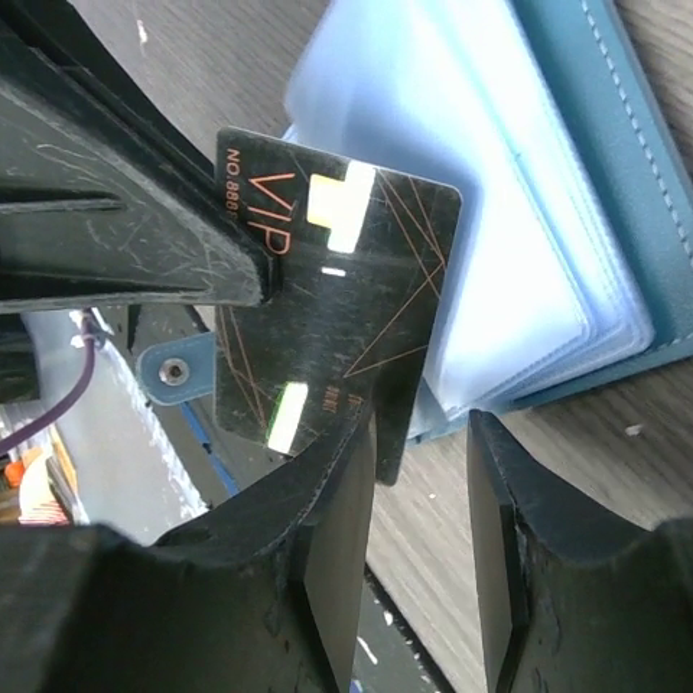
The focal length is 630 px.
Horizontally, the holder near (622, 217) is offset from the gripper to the right.
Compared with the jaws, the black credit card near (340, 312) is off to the left.
